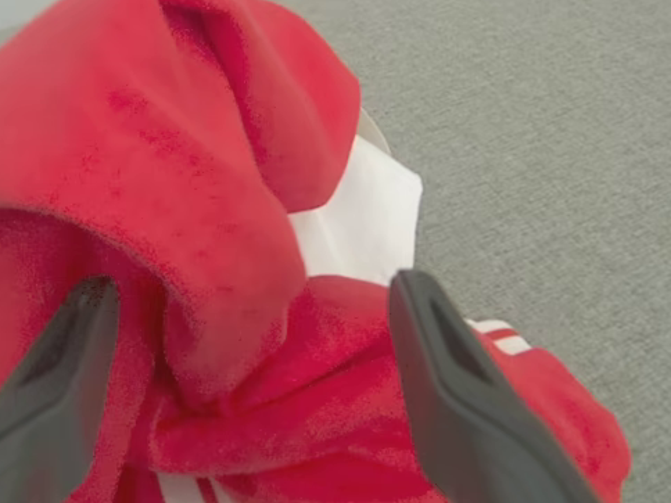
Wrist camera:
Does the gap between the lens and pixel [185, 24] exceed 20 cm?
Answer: no
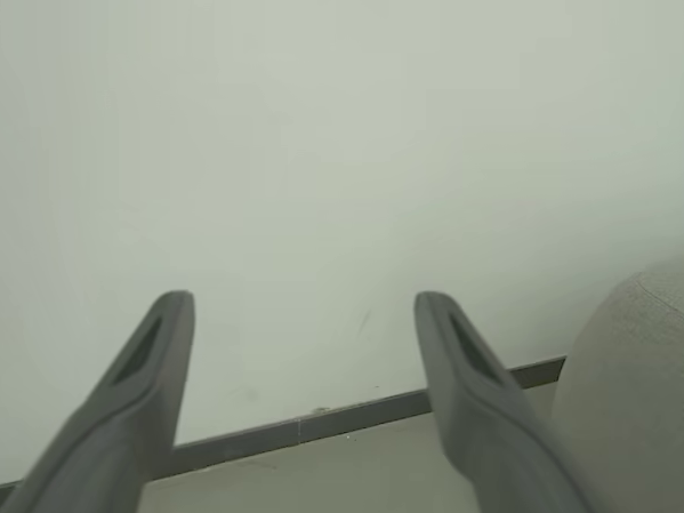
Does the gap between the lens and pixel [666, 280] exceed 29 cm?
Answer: yes
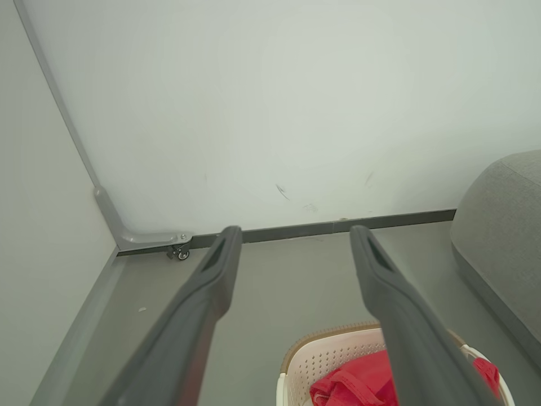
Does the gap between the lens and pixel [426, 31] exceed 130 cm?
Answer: no
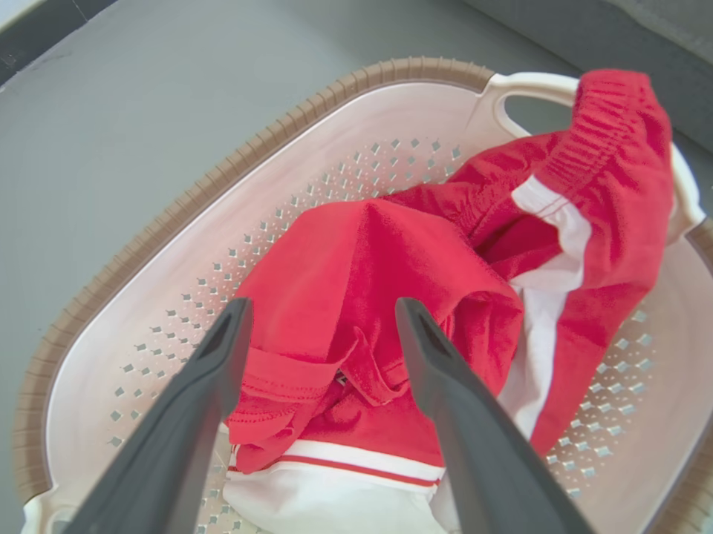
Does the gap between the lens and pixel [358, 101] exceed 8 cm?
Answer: yes
